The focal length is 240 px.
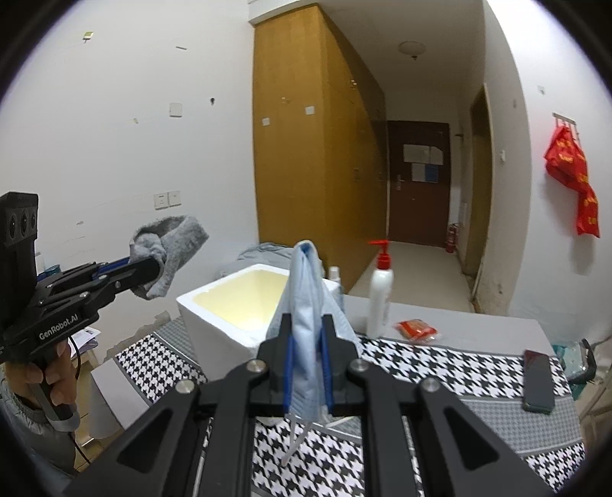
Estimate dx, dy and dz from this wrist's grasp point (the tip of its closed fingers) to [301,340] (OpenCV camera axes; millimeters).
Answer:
(-3, 0, -28)

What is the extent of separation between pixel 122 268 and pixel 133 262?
11 millimetres

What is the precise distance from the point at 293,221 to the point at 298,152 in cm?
49.5

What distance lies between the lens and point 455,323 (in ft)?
1.514

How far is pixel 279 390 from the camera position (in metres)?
0.071

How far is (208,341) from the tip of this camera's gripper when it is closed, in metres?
0.201

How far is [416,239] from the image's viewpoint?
3645 mm

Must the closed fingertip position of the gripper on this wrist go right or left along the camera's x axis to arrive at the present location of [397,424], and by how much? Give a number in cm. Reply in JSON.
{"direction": "right", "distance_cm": 2.5}

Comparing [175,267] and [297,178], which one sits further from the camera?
[297,178]

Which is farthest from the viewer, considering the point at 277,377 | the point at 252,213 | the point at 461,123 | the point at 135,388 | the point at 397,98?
the point at 397,98

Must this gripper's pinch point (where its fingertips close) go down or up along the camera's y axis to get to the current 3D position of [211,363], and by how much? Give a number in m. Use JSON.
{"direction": "down", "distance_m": 0.111}

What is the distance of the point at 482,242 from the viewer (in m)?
2.137

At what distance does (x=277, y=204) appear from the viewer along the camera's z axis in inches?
66.71

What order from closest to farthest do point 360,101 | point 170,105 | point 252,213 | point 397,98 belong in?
point 170,105 < point 252,213 < point 360,101 < point 397,98

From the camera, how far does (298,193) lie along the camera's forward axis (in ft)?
5.174

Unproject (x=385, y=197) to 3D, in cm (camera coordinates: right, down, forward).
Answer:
(125.3, -99.5, 347.3)

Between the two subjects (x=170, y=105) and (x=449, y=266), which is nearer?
(x=170, y=105)

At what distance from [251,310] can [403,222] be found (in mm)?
3760

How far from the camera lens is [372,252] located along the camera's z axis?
2966mm

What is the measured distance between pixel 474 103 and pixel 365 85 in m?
1.269

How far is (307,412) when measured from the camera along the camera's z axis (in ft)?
0.317

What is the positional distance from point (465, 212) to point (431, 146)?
125.5 cm

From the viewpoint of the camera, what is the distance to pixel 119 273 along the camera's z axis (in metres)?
0.136

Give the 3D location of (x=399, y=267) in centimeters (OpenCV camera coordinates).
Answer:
(116.6, 8.4, 277.0)

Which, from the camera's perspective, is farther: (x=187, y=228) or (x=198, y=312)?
(x=198, y=312)

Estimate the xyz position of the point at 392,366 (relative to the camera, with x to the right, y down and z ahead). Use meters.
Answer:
(0.155, 0.192, 0.374)

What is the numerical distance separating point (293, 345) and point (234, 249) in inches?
64.01
